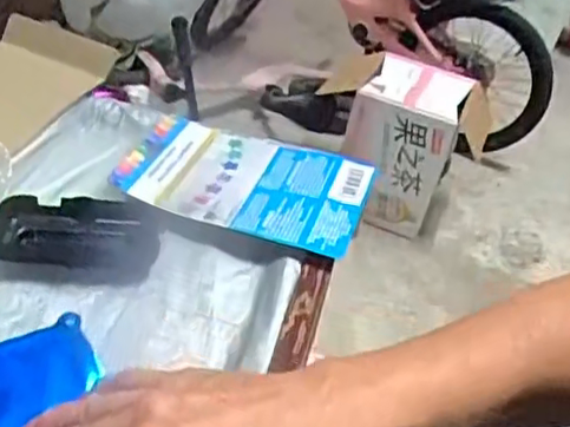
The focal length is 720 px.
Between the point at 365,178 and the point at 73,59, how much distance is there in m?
0.29

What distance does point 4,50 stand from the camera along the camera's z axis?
60.8 centimetres

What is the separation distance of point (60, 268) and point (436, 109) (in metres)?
1.28

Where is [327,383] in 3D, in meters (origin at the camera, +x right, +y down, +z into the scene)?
(0.020, 0.081, 0.340)

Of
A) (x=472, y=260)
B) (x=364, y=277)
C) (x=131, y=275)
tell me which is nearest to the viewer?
(x=131, y=275)

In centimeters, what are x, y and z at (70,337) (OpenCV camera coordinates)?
(-12.9, 7.5, 42.6)

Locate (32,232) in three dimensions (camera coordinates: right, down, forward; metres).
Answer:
(-0.171, 0.013, 0.477)

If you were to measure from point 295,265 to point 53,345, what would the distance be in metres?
0.17

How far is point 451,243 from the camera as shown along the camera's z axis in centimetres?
171.8

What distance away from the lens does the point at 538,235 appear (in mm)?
1772

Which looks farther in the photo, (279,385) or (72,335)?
(72,335)

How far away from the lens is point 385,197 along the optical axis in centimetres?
162.1

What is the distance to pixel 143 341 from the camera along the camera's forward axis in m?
0.44

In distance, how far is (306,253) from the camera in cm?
49.2

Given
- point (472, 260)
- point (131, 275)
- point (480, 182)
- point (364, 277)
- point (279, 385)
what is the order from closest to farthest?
point (279, 385), point (131, 275), point (364, 277), point (472, 260), point (480, 182)

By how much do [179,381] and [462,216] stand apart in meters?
1.50

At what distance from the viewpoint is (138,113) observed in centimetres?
60.0

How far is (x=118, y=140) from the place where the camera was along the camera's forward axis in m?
0.57

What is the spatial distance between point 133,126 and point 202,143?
0.208 ft

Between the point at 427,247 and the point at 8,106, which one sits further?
the point at 427,247

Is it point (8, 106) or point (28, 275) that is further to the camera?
point (8, 106)

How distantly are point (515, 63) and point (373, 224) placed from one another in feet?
2.03

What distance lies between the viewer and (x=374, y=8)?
1882 mm
